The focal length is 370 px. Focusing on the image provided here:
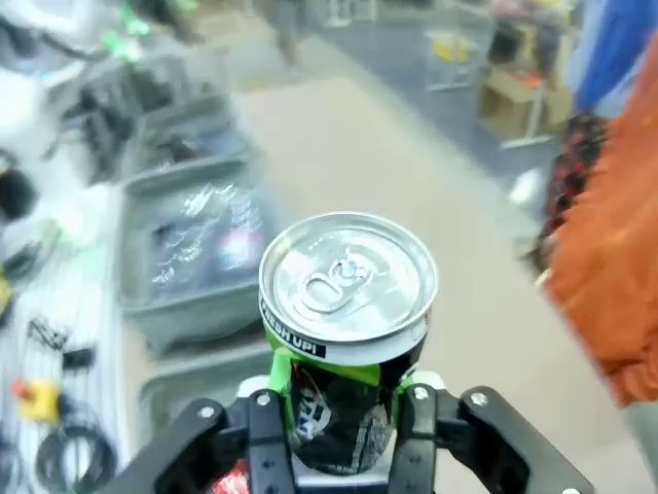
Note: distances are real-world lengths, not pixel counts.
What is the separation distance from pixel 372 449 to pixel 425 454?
4.7 cm

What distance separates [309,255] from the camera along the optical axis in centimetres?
11.2

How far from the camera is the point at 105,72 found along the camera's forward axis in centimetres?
169.4

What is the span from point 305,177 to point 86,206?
58.0 cm

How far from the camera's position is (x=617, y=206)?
509mm

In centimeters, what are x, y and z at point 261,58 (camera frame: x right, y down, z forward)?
(-68.3, -195.5, 333.5)

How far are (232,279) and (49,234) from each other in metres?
0.605

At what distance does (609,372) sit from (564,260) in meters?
0.234

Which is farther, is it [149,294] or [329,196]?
[329,196]

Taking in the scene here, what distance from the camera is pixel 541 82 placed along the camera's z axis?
2.139 m

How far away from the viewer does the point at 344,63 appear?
11.273 feet

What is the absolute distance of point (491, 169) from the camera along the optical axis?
7.114ft

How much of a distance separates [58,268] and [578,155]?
1535 millimetres

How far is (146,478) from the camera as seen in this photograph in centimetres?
6.6

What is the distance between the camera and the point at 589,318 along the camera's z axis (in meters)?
0.527

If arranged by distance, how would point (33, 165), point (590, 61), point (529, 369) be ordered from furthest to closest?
point (590, 61) → point (33, 165) → point (529, 369)

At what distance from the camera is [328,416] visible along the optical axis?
111 millimetres

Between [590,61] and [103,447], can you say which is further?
[590,61]

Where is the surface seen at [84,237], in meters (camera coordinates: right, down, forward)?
(-0.607, -0.042, 0.785)

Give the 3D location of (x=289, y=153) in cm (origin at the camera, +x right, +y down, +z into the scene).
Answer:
(-8.2, -20.1, 73.0)

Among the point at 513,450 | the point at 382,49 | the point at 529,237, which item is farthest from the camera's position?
the point at 382,49

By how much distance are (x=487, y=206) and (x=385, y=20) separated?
13.796 ft
